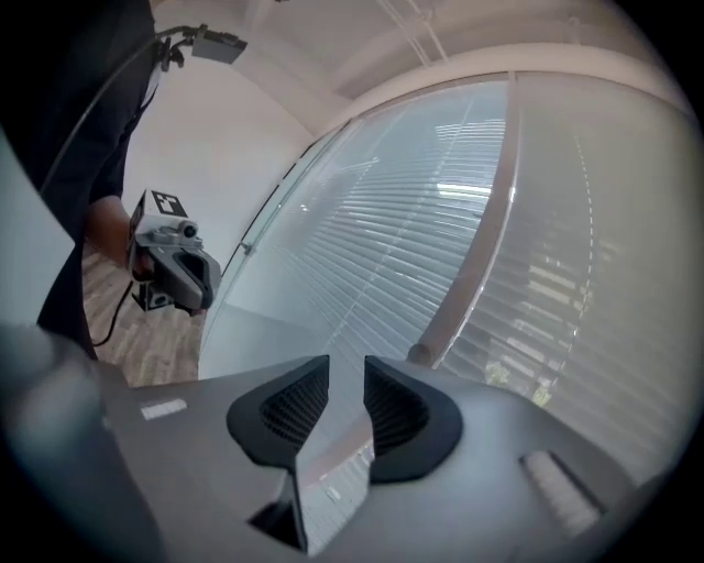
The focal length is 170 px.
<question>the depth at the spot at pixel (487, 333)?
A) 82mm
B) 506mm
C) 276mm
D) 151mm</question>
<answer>D</answer>
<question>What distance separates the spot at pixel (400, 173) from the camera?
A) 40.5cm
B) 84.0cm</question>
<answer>A</answer>
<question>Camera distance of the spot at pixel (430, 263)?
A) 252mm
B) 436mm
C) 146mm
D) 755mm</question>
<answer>A</answer>
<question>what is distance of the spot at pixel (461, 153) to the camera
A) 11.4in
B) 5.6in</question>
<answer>A</answer>
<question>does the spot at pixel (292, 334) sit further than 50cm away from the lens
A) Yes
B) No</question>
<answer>B</answer>
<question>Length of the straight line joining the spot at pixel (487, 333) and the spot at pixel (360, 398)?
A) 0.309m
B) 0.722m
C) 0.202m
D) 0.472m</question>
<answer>C</answer>
